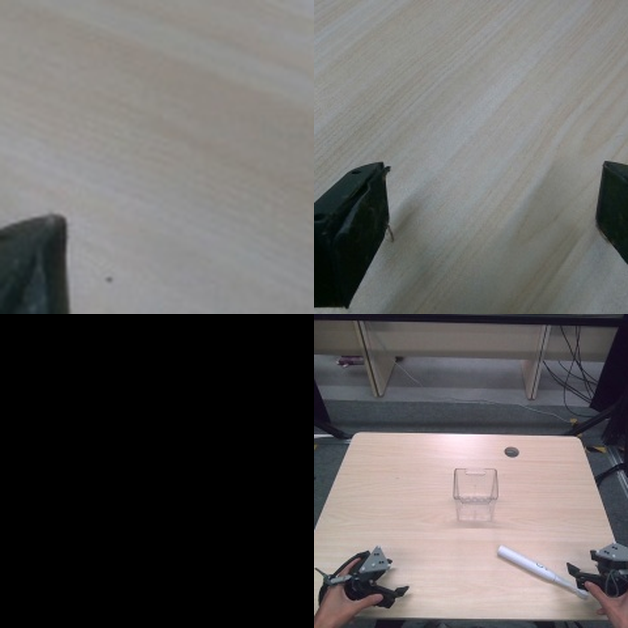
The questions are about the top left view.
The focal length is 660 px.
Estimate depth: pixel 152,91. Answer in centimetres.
Roughly 19.3 cm.
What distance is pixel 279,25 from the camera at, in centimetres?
Roughly 20.5 cm.
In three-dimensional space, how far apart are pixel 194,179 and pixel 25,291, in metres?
Roughly 0.098 m.
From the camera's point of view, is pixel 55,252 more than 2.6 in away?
Yes.
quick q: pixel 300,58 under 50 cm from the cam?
Yes.
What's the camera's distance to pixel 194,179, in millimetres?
Roughly 175 mm.
